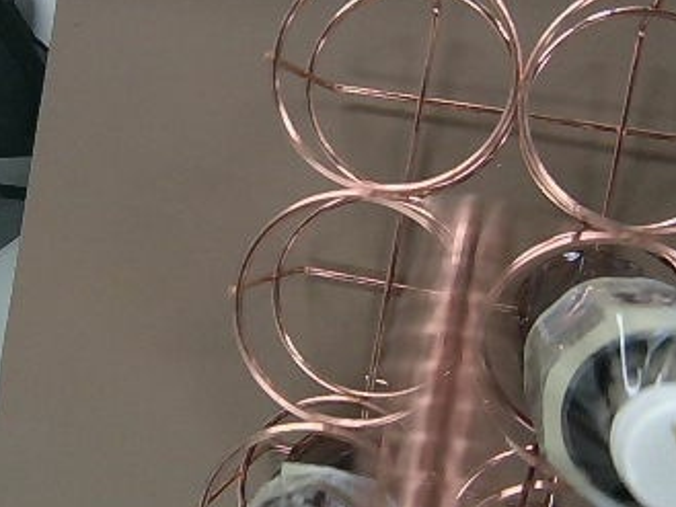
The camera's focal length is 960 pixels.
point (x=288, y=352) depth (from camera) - 47.1 centimetres
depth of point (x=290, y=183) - 47.1 centimetres
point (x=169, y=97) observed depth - 48.0 centimetres
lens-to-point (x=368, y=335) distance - 46.5 centimetres
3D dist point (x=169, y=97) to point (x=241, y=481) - 19.5 centimetres
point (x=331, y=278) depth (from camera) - 46.8 centimetres
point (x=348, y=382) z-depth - 46.7 centimetres
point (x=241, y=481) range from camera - 47.0 centimetres
